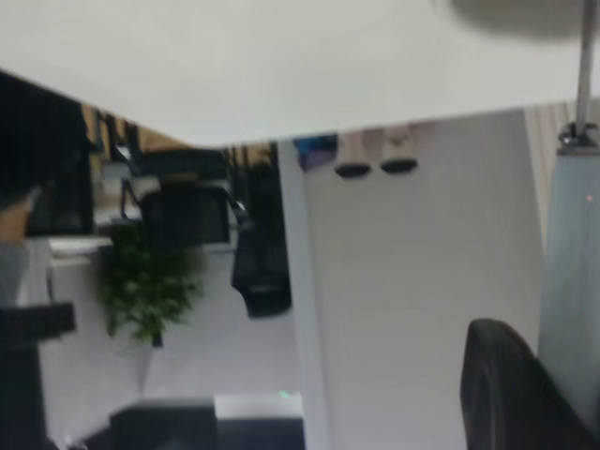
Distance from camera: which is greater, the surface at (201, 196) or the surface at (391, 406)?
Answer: The surface at (201, 196) lies farther out.
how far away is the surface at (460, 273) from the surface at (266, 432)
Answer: That's roughly 2.15 meters.
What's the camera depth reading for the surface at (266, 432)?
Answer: The depth is 3.10 meters.
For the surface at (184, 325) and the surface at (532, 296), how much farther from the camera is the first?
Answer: Something like 2.10 meters.
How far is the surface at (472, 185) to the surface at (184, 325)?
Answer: Roughly 2.43 meters.
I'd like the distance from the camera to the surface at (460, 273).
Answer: About 1.28 meters.
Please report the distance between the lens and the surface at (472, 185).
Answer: Roughly 1.27 meters from the viewpoint.
